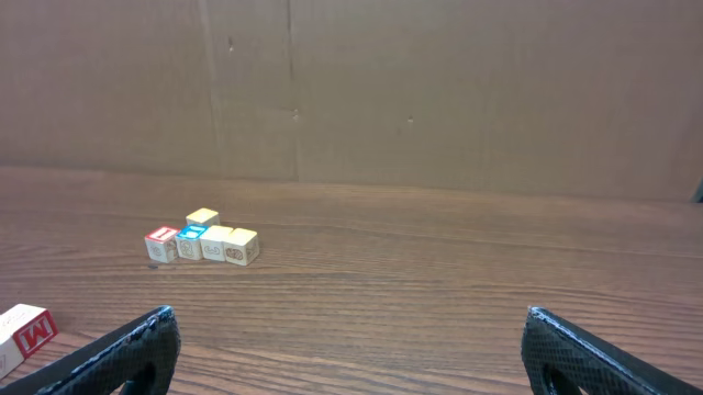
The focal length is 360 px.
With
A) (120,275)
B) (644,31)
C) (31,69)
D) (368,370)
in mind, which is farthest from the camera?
(31,69)

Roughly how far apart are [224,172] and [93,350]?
2.055 ft

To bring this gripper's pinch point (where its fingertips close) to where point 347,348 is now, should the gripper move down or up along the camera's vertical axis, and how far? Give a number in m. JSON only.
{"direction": "down", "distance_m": 0.100}

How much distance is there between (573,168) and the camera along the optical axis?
57.9 cm

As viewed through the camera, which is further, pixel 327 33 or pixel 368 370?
pixel 327 33

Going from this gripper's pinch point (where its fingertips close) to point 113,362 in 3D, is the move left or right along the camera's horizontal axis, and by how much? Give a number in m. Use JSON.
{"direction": "left", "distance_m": 0.046}

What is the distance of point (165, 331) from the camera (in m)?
0.088

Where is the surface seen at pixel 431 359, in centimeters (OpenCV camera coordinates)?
(7.1, 14.1, 30.5)

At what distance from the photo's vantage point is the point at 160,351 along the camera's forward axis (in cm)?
8.6

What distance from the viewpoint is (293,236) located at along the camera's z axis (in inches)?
18.99

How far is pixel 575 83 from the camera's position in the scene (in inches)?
20.67

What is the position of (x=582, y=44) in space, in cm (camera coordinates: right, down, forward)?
(33.3, -21.5, 50.1)

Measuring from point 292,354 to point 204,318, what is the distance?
0.101 meters

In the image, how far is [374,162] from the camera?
0.617 m

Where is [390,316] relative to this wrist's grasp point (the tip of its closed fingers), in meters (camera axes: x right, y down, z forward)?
(0.042, 0.084, 0.255)

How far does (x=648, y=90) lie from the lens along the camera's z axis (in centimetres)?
51.6

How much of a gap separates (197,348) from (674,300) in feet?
1.581

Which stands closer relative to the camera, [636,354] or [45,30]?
[636,354]

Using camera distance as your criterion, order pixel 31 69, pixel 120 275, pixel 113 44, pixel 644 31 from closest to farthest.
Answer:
pixel 120 275 → pixel 644 31 → pixel 113 44 → pixel 31 69

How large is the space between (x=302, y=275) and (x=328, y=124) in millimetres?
286

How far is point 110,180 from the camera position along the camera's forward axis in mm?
654

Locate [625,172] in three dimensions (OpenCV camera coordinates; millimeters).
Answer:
(449, -37, 572)

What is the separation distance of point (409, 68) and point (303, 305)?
0.383 metres

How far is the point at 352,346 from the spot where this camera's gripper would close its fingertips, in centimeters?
24.3

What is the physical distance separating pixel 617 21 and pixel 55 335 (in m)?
0.755

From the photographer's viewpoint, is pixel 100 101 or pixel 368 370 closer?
pixel 368 370

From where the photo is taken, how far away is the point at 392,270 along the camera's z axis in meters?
0.415
